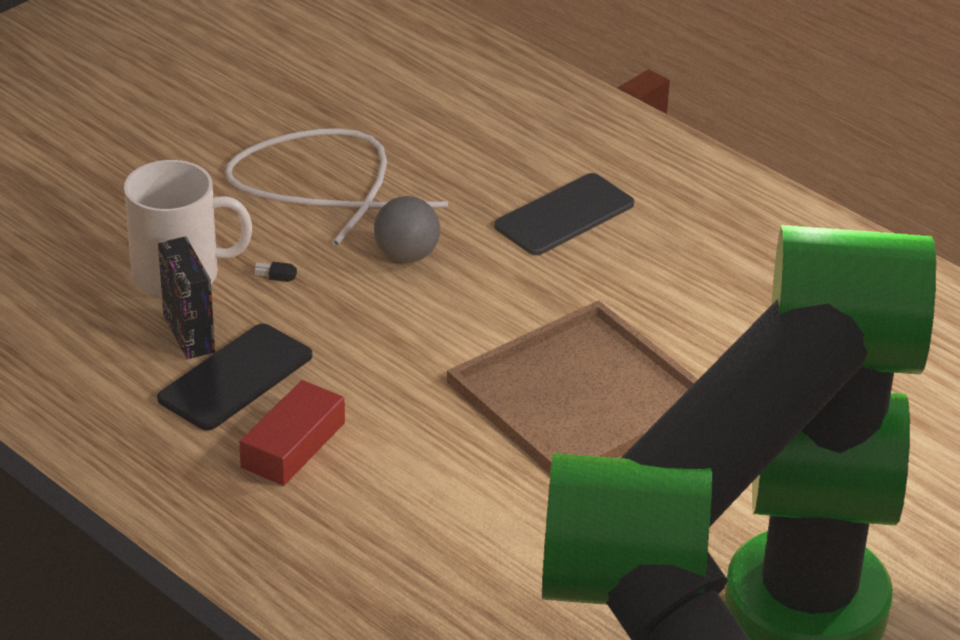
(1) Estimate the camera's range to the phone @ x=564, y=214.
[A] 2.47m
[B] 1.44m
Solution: [A] 2.47m
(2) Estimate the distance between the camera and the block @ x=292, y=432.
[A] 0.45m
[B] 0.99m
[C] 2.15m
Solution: [C] 2.15m
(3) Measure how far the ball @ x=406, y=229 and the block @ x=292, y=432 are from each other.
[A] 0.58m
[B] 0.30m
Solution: [B] 0.30m
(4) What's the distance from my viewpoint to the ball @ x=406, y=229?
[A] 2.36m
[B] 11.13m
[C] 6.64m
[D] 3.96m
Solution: [A] 2.36m
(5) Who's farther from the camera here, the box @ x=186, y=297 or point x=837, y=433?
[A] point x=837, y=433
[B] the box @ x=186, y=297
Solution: [B] the box @ x=186, y=297
